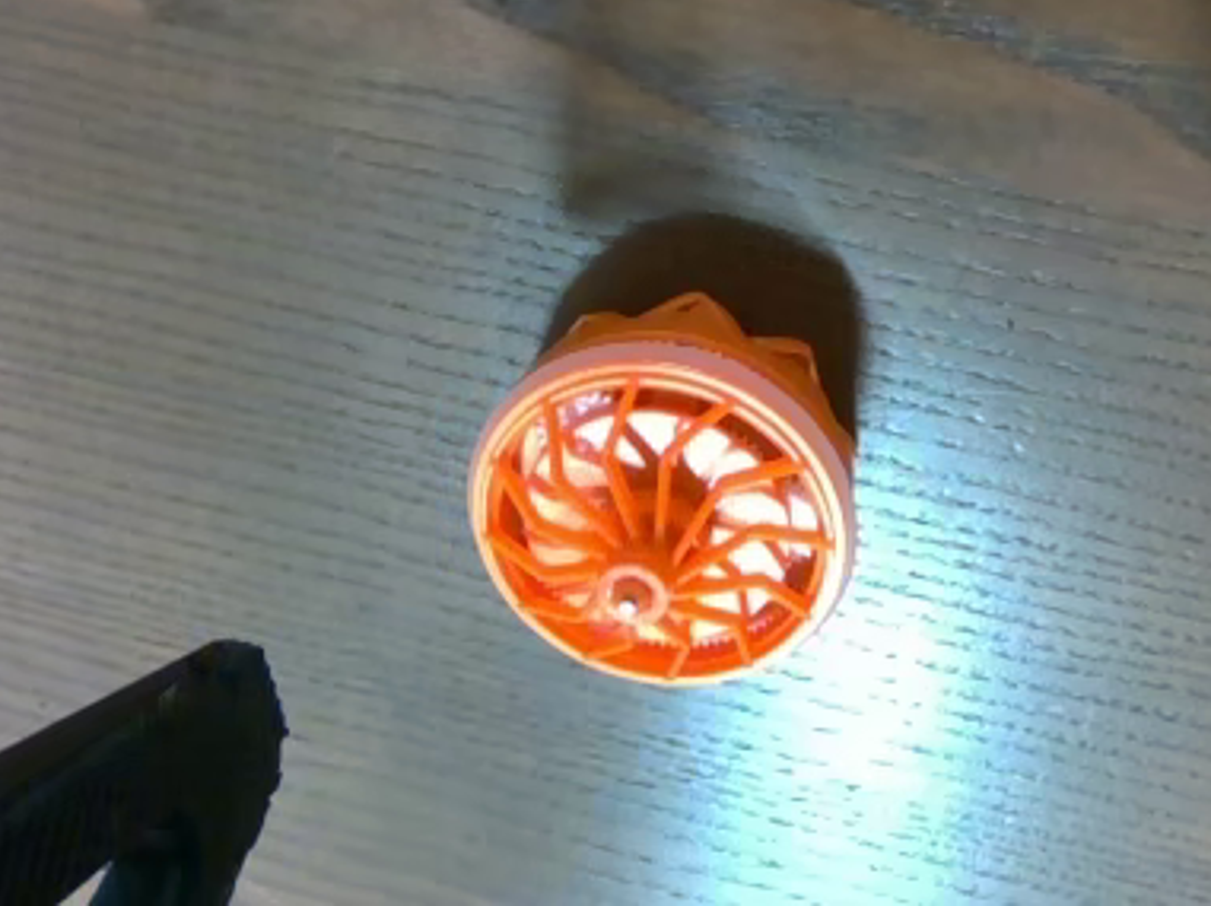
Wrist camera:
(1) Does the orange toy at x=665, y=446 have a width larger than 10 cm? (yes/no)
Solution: no
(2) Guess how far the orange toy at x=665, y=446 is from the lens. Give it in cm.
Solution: 12.9 cm
